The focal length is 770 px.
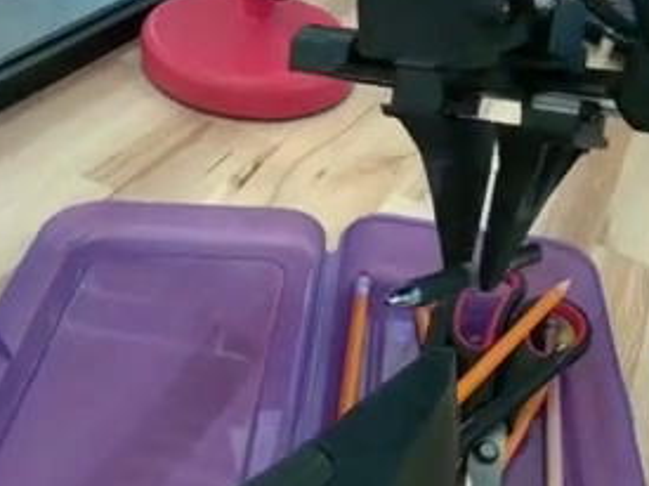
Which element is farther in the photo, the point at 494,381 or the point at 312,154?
the point at 312,154

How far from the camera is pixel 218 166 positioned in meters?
0.490

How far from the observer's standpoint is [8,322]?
37.7 cm

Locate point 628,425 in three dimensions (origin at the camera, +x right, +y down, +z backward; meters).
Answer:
(0.134, 0.082, -0.320)

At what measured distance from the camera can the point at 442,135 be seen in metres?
0.300

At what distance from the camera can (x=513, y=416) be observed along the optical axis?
0.341m

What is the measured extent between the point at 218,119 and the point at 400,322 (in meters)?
0.205

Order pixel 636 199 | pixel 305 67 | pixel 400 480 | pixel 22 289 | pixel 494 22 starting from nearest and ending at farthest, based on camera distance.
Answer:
1. pixel 400 480
2. pixel 494 22
3. pixel 305 67
4. pixel 22 289
5. pixel 636 199

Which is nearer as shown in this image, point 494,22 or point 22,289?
point 494,22

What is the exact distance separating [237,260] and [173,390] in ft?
0.275

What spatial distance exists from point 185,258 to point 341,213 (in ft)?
0.319

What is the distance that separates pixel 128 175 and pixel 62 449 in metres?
0.185

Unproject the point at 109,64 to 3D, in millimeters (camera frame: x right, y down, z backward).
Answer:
(-141, -121, -562)

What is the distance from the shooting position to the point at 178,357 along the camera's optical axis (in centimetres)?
37.5

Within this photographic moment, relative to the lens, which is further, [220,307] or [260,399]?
[220,307]

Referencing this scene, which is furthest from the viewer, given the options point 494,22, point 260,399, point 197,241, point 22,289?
point 197,241

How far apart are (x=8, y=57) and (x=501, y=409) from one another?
374mm

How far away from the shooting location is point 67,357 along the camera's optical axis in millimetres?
372

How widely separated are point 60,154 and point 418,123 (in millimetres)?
259

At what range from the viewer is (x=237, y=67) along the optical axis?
532mm

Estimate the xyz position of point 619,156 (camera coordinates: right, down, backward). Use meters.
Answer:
(0.223, -0.066, -0.552)

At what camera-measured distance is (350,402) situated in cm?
35.6

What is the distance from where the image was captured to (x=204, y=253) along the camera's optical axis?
0.423 meters
